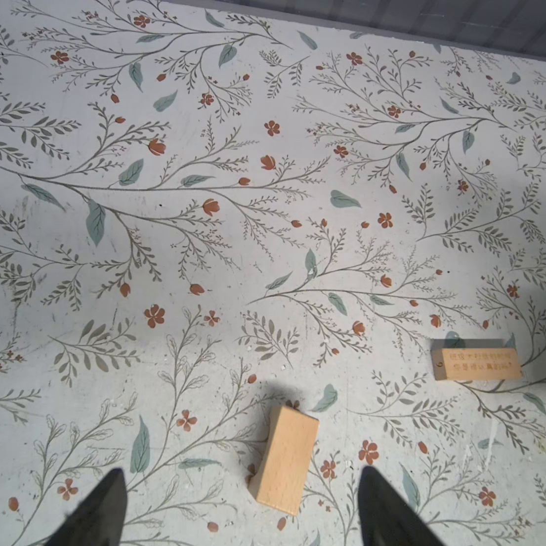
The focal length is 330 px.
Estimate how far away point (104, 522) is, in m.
0.079
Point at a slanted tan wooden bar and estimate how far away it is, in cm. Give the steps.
Location: (284, 460)
Endpoints: (263, 452), (309, 466)
Apparent size = √((309 - 263)² + (466 - 452)²) = 48 px
Physical size ≈ 3.2 cm
Depth = focal length · physical size / apparent size = 330 · 3.2 / 48 = 22.0 cm
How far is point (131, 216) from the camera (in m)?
0.287
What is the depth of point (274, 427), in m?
0.235
